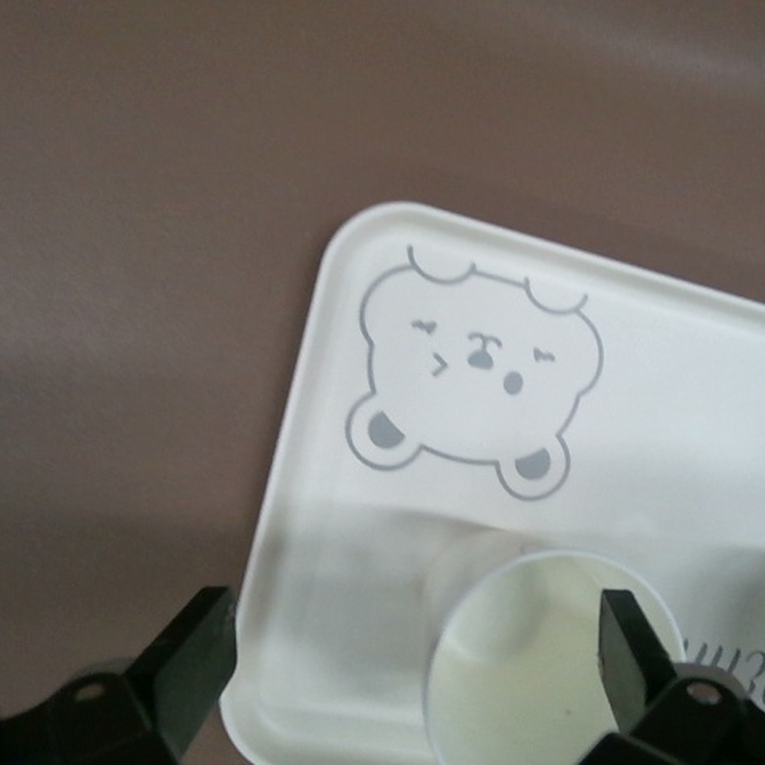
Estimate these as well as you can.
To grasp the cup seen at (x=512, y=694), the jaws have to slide right.
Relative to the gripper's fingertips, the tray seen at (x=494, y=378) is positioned 2.6 centimeters right, 5.9 centimeters up and 9.4 centimeters forward.
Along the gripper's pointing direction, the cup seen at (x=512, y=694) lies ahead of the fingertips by 6.9 centimeters.
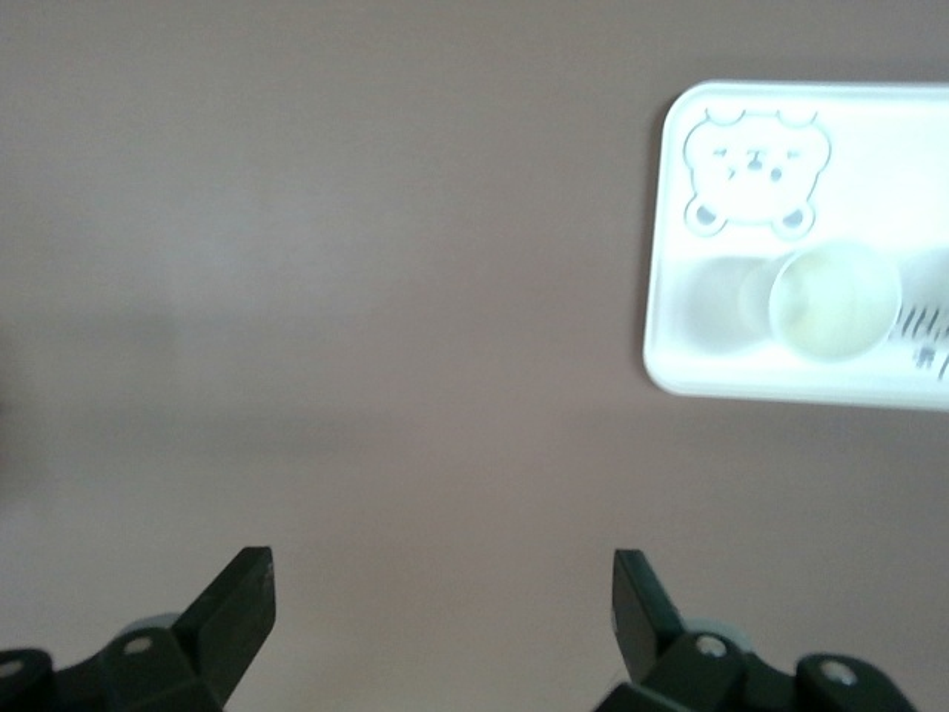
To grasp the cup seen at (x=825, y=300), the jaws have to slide right.
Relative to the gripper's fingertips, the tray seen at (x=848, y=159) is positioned 27.3 centimeters right, 18.5 centimeters up and 25.9 centimeters forward.
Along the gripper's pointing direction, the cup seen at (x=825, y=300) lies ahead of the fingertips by 25.4 centimeters.
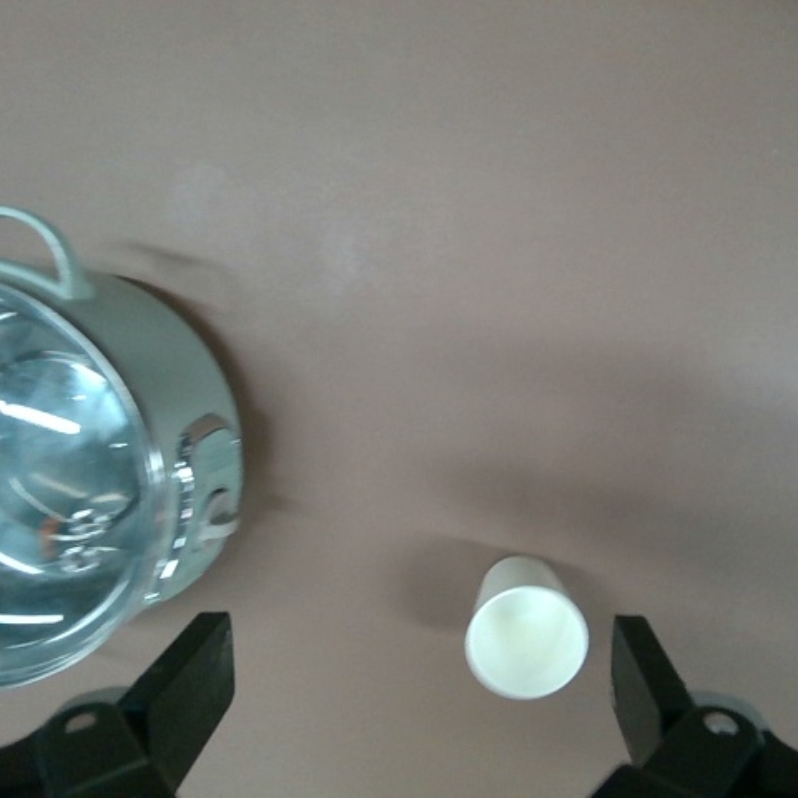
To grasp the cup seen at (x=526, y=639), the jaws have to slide right.
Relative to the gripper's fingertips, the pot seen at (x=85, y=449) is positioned 25.2 centimeters left, 0.7 centimeters up and 28.2 centimeters forward.
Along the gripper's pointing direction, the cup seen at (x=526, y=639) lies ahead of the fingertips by 25.3 centimeters.
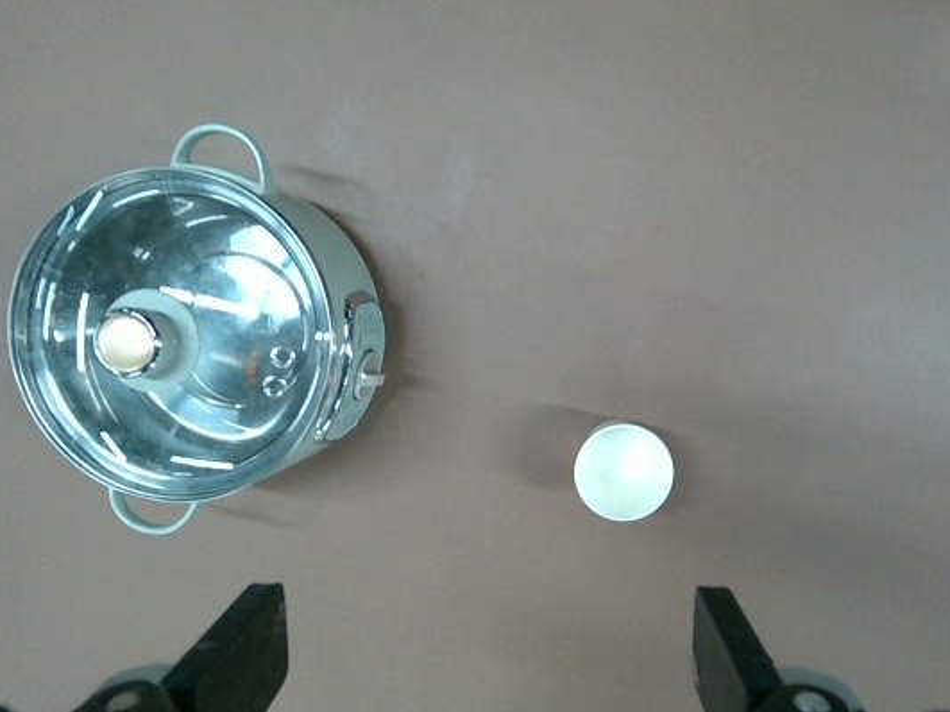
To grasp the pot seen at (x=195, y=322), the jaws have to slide left.
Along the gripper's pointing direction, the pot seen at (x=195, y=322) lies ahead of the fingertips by 30.9 centimeters.
